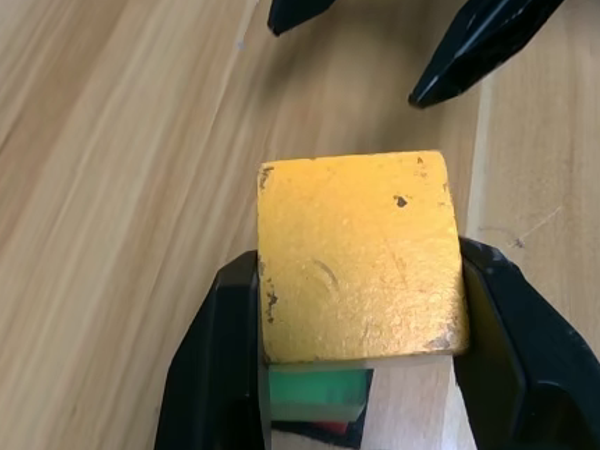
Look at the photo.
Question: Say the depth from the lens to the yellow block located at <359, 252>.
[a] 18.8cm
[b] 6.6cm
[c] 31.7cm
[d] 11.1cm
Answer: d

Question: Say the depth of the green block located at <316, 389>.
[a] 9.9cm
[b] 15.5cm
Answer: b

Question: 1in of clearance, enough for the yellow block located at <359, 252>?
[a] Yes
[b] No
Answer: b

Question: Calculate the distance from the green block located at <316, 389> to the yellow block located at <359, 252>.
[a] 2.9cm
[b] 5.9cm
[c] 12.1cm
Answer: b

